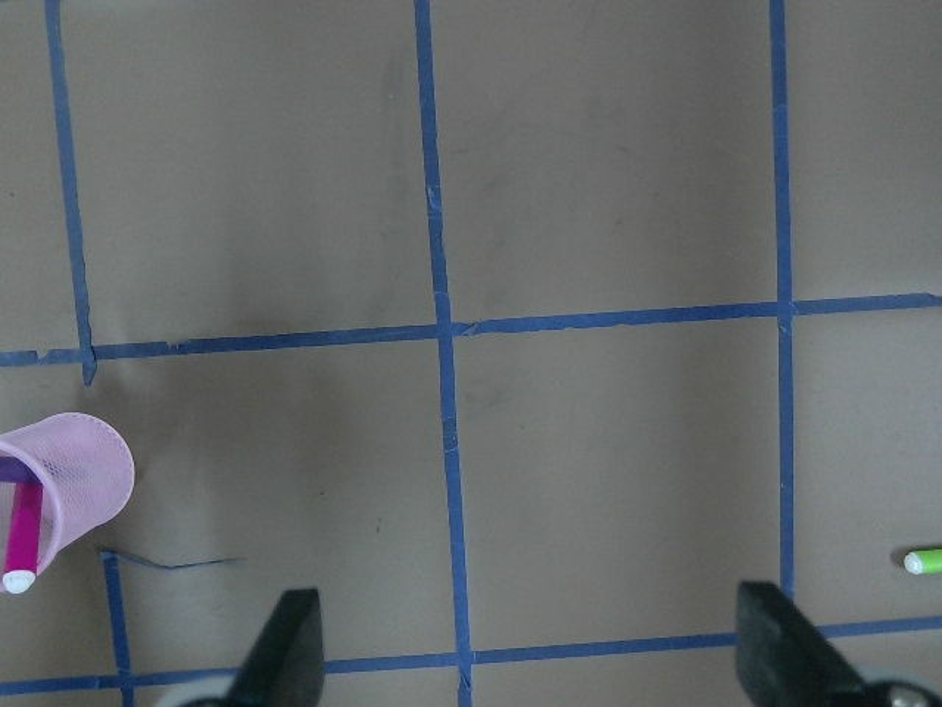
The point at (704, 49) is 0.000 m above the table.
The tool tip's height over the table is 0.321 m.
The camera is 0.474 m above the table.
